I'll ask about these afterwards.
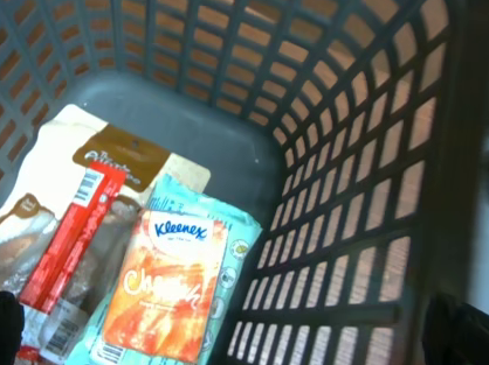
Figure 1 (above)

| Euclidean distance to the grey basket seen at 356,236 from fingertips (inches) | 5 |
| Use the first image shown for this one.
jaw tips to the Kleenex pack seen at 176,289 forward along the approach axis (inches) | 3 |
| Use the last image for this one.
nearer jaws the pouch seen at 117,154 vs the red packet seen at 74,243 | red packet |
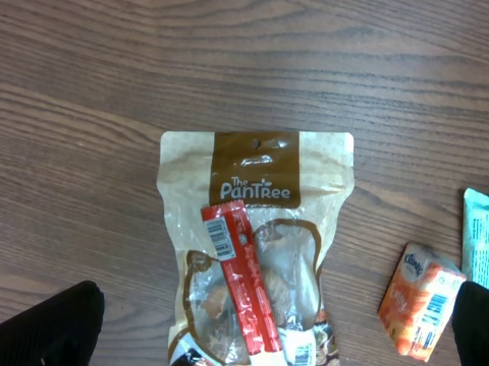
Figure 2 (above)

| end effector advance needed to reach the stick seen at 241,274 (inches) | 5 |
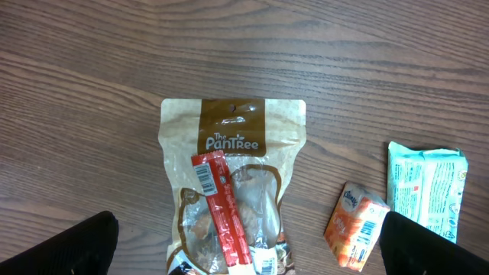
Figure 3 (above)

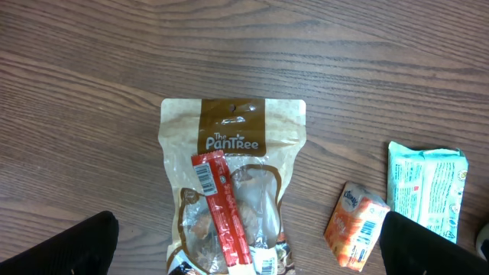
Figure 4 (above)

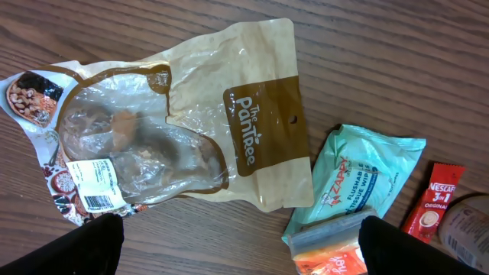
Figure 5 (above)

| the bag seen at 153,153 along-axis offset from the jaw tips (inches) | 4 |
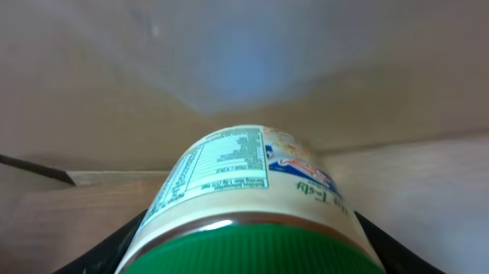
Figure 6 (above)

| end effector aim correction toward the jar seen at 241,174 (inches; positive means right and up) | +0, +1 |
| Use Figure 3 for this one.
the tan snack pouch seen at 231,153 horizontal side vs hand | left |
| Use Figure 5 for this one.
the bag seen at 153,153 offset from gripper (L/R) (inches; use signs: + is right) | -3 |
